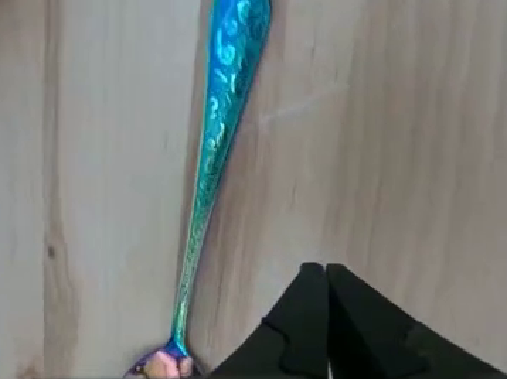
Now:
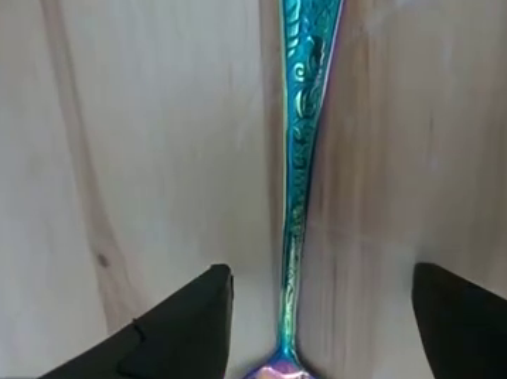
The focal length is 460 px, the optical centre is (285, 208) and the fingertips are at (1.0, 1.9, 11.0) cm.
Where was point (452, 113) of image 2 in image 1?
[309, 182]
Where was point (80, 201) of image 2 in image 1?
[43, 206]
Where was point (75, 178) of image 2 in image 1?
[43, 189]
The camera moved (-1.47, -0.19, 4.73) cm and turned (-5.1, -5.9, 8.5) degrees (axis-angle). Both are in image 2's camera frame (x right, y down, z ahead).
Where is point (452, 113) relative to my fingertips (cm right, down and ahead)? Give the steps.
In image 1: (309, 182)
Lens distortion: small
Corrected for the turn = (309, 182) rotated by (5.1, 5.9, -8.5) degrees = (350, 133)
Parallax in x = 350 − 452 = -102 px
Pixels from centre = 350 − 285 = 65 px
Depth = (focal length × move right − pixels from centre × move ahead) ÷ parallax = (460 × (-1.47) − 65 × 4.73) ÷ (-102) = (-676.2 − 307.45) ÷ (-102) = -983.65 ÷ (-102) = 9.6 cm
Right of the camera = (x − centre x) × depth ÷ focal length = (452 − 285) × 9.6 ÷ 460 = 3.5 cm
Down from the camera = (y − centre y) × depth ÷ focal length = (113 − 208) × 9.6 ÷ 460 = -2.0 cm
From the fingertips = (right, down, depth) − fingertips = (3.5, -2.0, 9.6) − (1.0, 1.9, 11.0) = (2.5, -3.9, -1.4) cm
Between the fingers? no
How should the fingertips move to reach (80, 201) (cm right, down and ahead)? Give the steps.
In image 1: (43, 206)
Lens distortion: small
Corrected for the turn = (43, 206) rotated by (5.1, 5.9, -8.5) degrees = (99, 197)
Parallax in x = 99 − 80 = 19 px
Pixels from centre = 99 − 285 = -186 px
Depth = (focal length × move right − pixels from centre × move ahead) ÷ parallax = (460 × (-1.47) − (-186) × 4.73) ÷ 19 = (-676.2 − (-879.78)) ÷ 19 = 203.58 ÷ 19 = 10.7 cm
Right of the camera = (x − centre x) × depth ÷ focal length = (80 − 285) × 10.7 ÷ 460 = -4.8 cm
Down from the camera = (y − centre y) × depth ÷ focal length = (201 − 208) × 10.7 ÷ 460 = -0.2 cm
From the fingertips = (right, down, depth) − fingertips = (-4.8, -0.2, 10.7) − (1.0, 1.9, 11.0) = (-5.8, -2.1, -0.3) cm
Between the fingers? no
